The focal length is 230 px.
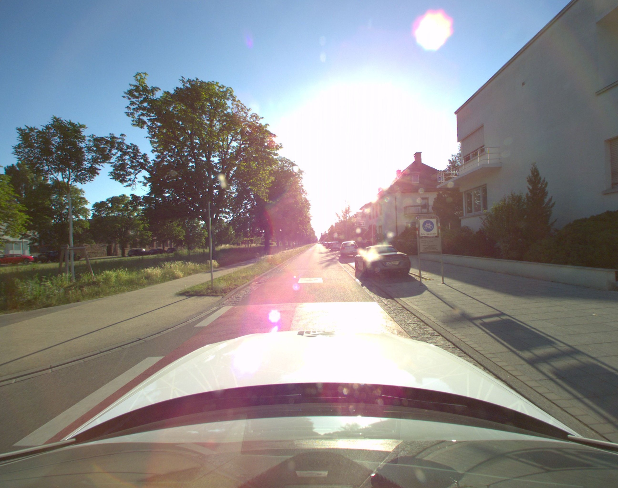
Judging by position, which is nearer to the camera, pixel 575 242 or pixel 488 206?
pixel 575 242

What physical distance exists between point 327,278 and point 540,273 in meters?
6.94

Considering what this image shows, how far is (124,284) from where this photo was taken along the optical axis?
28.2ft

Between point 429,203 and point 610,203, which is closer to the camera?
point 610,203

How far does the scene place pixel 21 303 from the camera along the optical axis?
20.0 ft

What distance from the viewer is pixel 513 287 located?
19.8 ft

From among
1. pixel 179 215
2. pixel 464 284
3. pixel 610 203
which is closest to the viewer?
pixel 464 284

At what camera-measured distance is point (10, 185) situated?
23.6 m

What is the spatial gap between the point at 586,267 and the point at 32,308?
14.1 meters

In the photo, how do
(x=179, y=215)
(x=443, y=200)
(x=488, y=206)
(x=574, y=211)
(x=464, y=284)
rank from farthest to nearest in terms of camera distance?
1. (x=443, y=200)
2. (x=179, y=215)
3. (x=488, y=206)
4. (x=574, y=211)
5. (x=464, y=284)

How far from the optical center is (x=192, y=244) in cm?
5917

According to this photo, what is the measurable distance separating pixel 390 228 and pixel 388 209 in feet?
8.51

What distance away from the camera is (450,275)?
8.45 metres

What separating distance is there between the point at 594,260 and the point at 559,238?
1.34 metres

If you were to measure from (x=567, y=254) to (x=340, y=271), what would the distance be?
7982 mm

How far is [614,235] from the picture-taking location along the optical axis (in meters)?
5.94

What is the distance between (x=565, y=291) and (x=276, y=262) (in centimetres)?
1444

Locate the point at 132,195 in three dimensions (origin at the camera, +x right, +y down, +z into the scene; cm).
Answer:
(-1146, -297, 1466)

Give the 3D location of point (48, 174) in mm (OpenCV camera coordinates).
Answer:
(-8676, -2204, 7574)

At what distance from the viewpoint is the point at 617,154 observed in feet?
24.3

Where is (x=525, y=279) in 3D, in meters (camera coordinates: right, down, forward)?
(6.25, 1.08, 6.82)

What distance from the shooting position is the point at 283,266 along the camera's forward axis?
1615 centimetres

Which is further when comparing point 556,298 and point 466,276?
point 466,276
